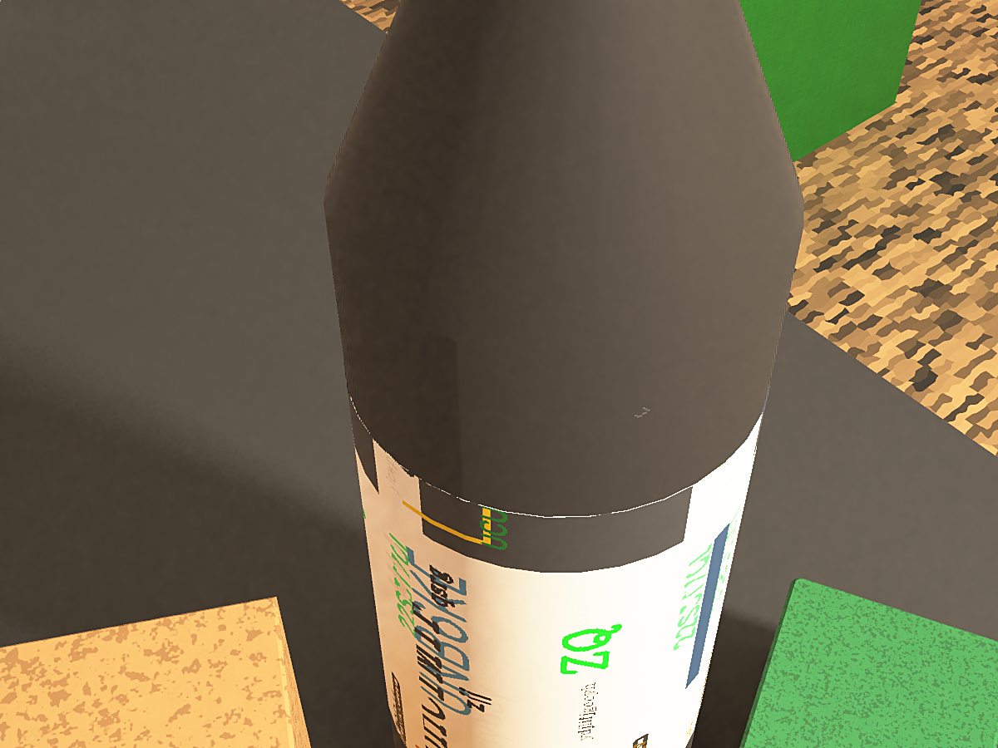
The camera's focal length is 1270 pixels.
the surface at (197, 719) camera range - 23 centimetres
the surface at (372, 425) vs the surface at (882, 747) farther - the surface at (882, 747)
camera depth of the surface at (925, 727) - 30 centimetres
